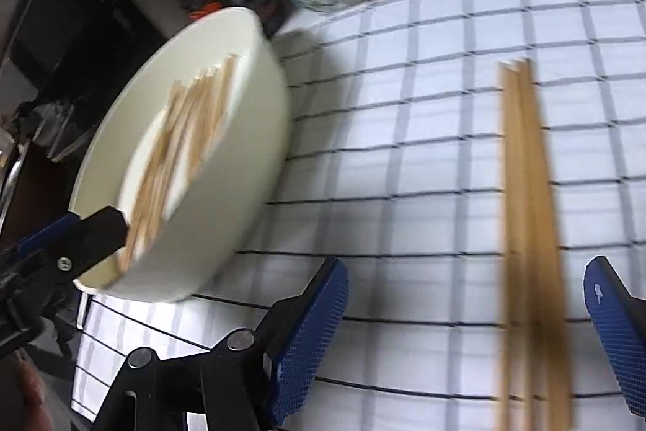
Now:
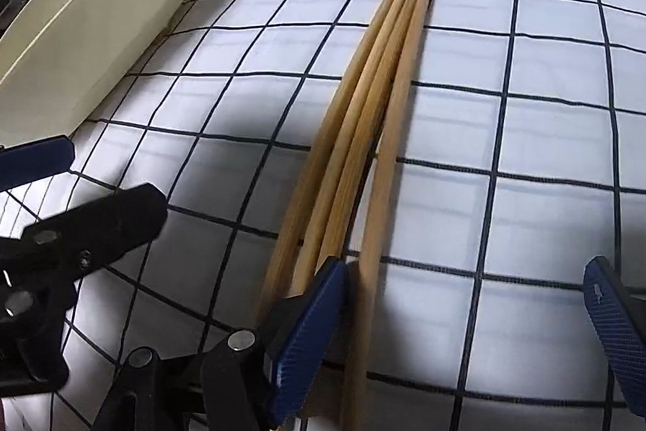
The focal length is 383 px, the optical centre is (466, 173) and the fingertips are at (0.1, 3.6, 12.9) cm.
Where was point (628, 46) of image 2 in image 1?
out of view
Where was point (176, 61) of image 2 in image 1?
[314, 187]
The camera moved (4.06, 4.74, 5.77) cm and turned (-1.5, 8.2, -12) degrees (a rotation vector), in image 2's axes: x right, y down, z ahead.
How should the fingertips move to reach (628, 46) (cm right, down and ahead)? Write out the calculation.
Same point in image 1: out of view, so can't triangulate
Depth: about 17.4 cm
Right of the camera: about 8.2 cm
Down from the camera: about -6.5 cm
Offset = (right, down, depth) - fingertips = (8.2, -6.5, 17.4) - (0.1, 3.6, 12.9) = (8.1, -10.1, 4.5) cm
Would closing now pinch that exact spot? no
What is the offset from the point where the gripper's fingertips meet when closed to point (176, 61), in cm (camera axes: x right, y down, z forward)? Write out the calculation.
Same point in image 1: (314, 187)
Lens distortion: too large to triangulate
Depth: about 18.1 cm
Right of the camera: about -18.2 cm
Down from the camera: about -7.1 cm
Offset = (right, down, depth) - fingertips = (-18.2, -7.1, 18.1) - (0.1, 3.6, 12.9) = (-18.3, -10.7, 5.2) cm
Would closing now pinch that exact spot? no
